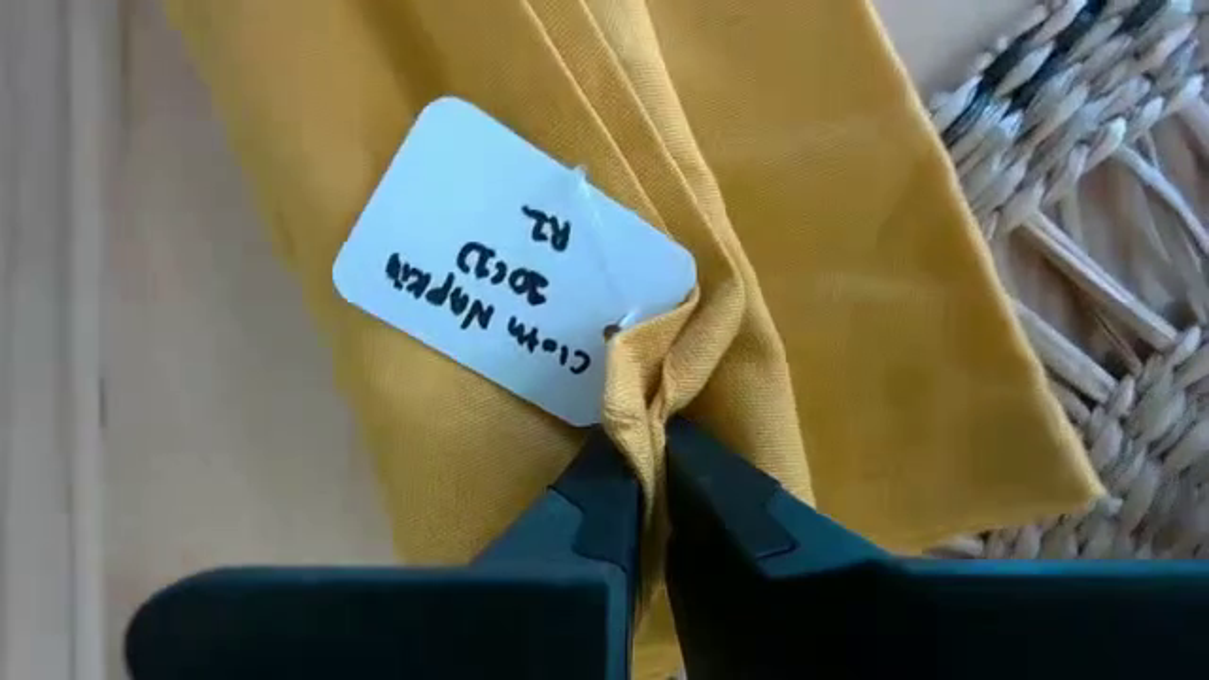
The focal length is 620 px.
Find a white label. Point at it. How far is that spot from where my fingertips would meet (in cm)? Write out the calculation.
Where the fingertips would meet: pixel (663, 446), depth ≈ 10.9 cm
White label: pixel (497, 257), depth ≈ 10.2 cm
Ahead = object depth − fingertip depth = 10.2 − 10.9 = -0.7 cm
Right of the fingertips ≈ -2.8 cm
Down from the fingertips ≈ -3.2 cm
Total distance = √(ahead² + right² + down²) = √((-0.7)² + (-2.8)² + (-3.2)²) = 4.3 cm
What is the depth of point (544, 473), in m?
0.102
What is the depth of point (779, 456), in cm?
10.2
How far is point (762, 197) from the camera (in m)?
0.111
